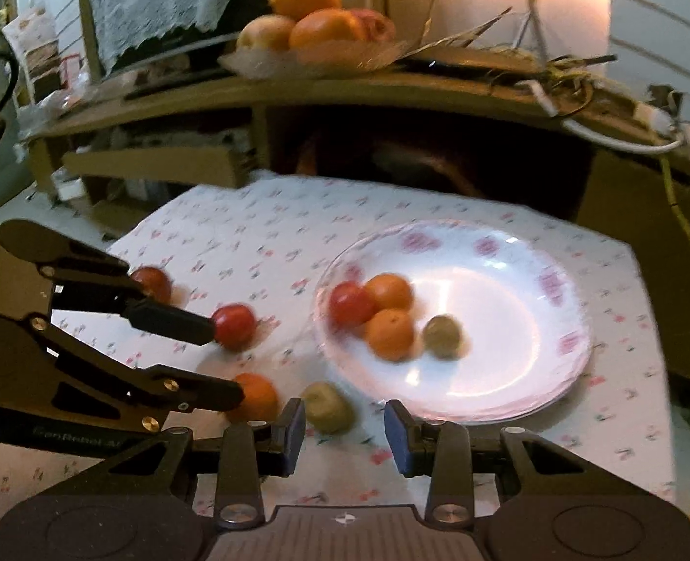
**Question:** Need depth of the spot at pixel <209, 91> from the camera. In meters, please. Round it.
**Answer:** 0.41

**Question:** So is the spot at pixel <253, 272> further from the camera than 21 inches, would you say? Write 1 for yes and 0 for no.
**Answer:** 0

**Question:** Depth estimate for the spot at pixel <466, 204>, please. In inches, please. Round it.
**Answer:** 14

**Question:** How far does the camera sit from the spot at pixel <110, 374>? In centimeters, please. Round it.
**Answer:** 11

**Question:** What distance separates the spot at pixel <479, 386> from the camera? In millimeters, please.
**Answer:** 194

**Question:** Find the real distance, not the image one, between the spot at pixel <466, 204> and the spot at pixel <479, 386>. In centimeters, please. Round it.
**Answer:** 23

